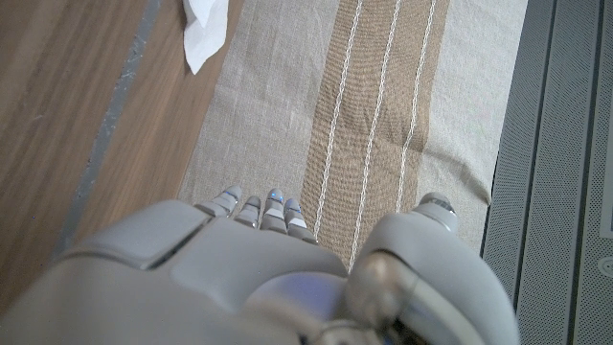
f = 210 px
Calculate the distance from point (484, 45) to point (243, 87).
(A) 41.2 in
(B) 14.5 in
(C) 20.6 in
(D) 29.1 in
(D) 29.1 in
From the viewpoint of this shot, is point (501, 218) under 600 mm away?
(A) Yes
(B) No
(B) No
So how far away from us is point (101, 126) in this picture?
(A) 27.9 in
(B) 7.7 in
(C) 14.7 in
(B) 7.7 in
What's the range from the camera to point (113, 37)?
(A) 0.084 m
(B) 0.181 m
(B) 0.181 m
